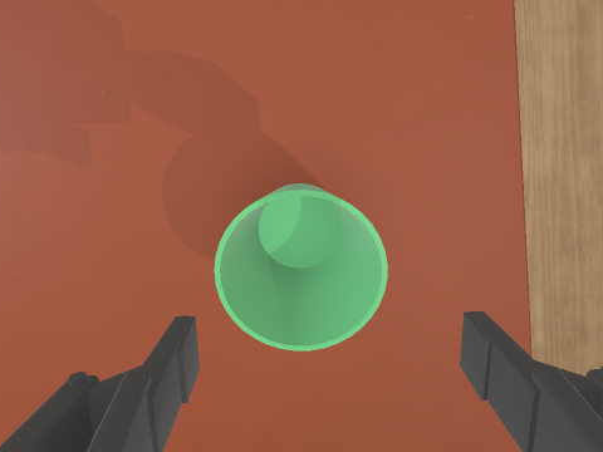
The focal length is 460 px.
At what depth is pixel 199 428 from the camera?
371 mm

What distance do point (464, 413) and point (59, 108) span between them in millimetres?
370

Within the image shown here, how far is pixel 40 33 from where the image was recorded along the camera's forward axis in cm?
28.7

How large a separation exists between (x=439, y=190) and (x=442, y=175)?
10 mm

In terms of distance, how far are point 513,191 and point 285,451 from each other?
265 millimetres

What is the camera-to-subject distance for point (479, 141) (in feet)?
1.013

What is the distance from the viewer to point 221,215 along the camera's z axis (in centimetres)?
32.1

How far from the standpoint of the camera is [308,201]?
0.315 m

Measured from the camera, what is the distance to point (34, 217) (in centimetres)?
32.1

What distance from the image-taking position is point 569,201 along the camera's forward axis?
103.9cm

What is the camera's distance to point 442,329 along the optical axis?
34.7cm

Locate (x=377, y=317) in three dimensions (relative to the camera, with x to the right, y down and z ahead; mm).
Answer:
(56, 67, 344)

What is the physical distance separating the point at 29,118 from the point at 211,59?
0.129 metres

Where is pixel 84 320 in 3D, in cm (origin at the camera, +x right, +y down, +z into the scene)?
(-16.4, 7.2, 34.3)
